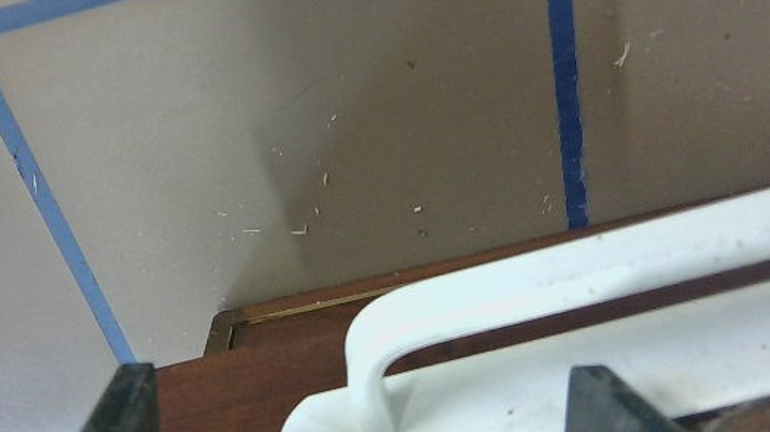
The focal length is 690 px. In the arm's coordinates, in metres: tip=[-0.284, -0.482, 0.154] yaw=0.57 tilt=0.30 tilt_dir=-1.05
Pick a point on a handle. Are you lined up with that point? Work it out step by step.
Handle: pixel (716, 237)
Going straight down, the gripper lands at: (349, 114)
Gap right in the image ≈ 0.087 m
Gap up in the image ≈ 0.019 m, after correcting for the viewing angle (in raw pixels, the point is below the landing spot)
Image right, in the arm's axes = (cos(yaw), sin(yaw)) = (cos(0.57), sin(0.57)) = (0.842, 0.540)
Image up, in the arm's axes = (-sin(yaw), cos(yaw)) = (-0.540, 0.842)
Move = gap right × image right + gap up × image up = 0.087 × (0.842, 0.540) + 0.019 × (-0.540, 0.842) = (0.063, 0.063) m
Goal = tip + move = (-0.284, -0.482) + (0.063, 0.063) = (-0.221, -0.419) m
Length of the move = √(0.063² + 0.063²) = 0.089 m
Lined up (within 0.02 m)? 0.089 ≥ 0.02, so no
